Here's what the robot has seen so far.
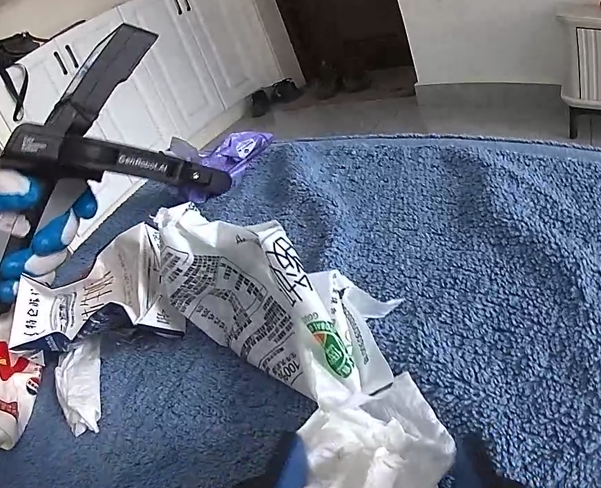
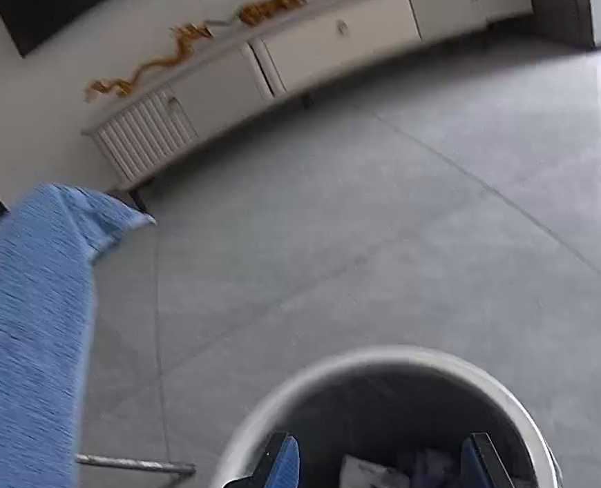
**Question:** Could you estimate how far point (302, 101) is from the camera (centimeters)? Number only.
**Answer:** 173.1

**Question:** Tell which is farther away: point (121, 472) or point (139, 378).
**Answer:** point (139, 378)

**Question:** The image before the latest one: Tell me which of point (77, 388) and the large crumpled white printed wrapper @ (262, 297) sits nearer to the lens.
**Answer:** large crumpled white printed wrapper @ (262, 297)

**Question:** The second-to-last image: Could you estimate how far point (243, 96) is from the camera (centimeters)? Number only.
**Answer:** 240.1

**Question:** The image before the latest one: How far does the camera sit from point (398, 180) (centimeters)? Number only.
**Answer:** 25.4

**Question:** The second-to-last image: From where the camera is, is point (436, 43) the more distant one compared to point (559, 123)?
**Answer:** Yep.

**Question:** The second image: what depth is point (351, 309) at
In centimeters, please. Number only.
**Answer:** 72.8

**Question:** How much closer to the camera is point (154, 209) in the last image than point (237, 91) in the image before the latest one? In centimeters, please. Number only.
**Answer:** 86.7

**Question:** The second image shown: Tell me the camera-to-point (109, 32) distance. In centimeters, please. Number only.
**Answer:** 137.8

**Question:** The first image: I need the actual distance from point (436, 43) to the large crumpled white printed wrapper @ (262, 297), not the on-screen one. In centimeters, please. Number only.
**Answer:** 160.4

